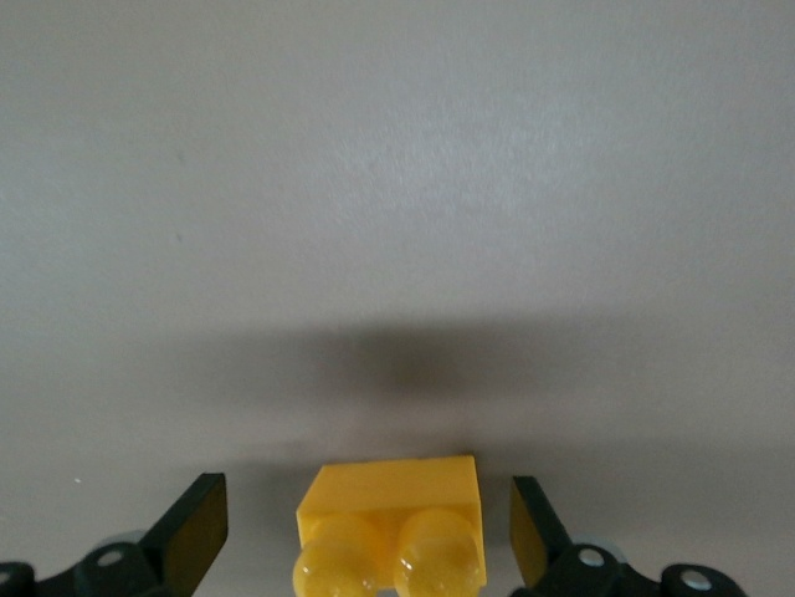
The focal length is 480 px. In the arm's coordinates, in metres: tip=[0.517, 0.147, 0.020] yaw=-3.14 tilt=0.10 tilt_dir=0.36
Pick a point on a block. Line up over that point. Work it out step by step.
Block: pixel (389, 530)
Where the gripper would land: (371, 486)
Gap right in the picture ≈ 0.008 m
Gap up in the picture ≈ -0.008 m
Picture right, in the arm's axes = (cos(yaw), sin(yaw)) = (cos(-3.14), sin(-3.14)) = (-1.000, -0.002)
Picture up, in the arm's axes = (-sin(yaw), cos(yaw)) = (0.002, -1.000)
Move = gap right × picture right + gap up × picture up = 0.008 × (-1.000, -0.002) + (-0.008) × (0.002, -1.000) = (-0.008, 0.008) m
Target = tip + move = (0.517, 0.147) + (-0.008, 0.008) = (0.509, 0.155) m
Length of the move = √((-0.008)² + 0.008²) = 0.011 m
Lined up already (within 0.02 m)? 0.011 < 0.02, so yes
